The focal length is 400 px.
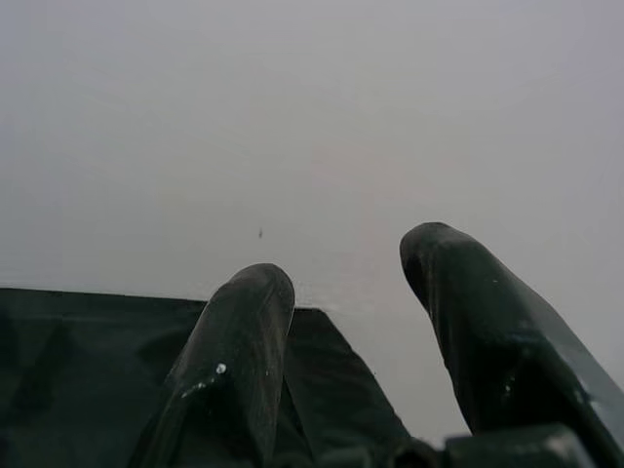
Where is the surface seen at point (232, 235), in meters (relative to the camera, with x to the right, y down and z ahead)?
(-0.110, 0.007, 0.547)

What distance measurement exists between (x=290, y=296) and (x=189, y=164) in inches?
17.44

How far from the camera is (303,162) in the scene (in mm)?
522

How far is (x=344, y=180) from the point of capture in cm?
53.8

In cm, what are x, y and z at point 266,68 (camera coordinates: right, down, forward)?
(-5.4, -19.1, 46.6)

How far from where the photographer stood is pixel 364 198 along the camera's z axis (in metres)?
0.55

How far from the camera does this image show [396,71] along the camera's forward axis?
0.49 meters

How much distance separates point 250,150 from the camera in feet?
1.67

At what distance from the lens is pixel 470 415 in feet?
0.24

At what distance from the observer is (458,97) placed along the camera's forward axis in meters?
0.51

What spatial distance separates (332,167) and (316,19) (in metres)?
0.18

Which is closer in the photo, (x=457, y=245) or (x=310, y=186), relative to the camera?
(x=457, y=245)

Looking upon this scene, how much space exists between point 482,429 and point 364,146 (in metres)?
0.47

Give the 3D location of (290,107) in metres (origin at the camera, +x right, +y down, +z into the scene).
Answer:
(-0.027, -0.151, 0.488)

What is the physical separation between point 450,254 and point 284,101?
1.454ft

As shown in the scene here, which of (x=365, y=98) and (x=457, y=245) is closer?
(x=457, y=245)

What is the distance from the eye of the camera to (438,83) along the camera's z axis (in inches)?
19.68

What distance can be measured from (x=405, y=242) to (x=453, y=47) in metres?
0.47

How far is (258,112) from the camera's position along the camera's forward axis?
48.9 cm

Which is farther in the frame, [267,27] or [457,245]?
[267,27]

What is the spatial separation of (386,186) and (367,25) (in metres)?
0.20
